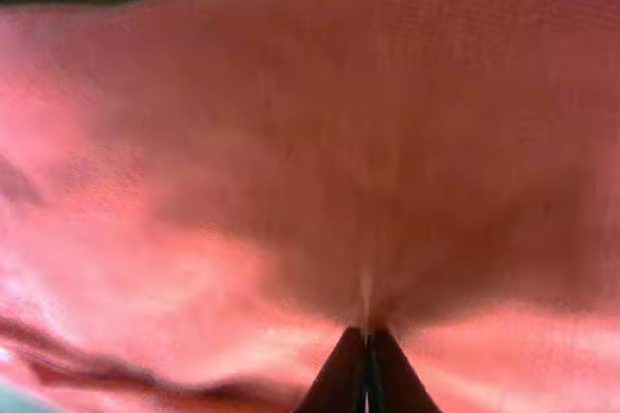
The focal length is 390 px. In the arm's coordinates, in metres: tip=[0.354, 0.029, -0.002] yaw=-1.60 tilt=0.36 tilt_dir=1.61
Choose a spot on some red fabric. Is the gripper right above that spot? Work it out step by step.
Red fabric: pixel (470, 152)
Where the gripper would land: (374, 327)
Offset right in the picture ≈ 0.019 m
Offset up in the picture ≈ 0.050 m
Picture right, in the arm's axes = (cos(yaw), sin(yaw)) = (cos(-1.60), sin(-1.60)) = (-0.029, -1.000)
Picture up, in the arm's axes = (-sin(yaw), cos(yaw)) = (1.000, -0.029)
Move = offset right * picture right + offset up * picture up = 0.019 * (-0.029, -1.000) + 0.050 * (1.000, -0.029) = (0.049, -0.020) m
Goal = tip + move = (0.354, 0.029) + (0.049, -0.020) = (0.403, 0.009) m
Distance to move = sqrt(0.049^2 + (-0.020)^2) = 0.053 m
Lined up (within 0.02 m)? 0.053 >= 0.02, so no
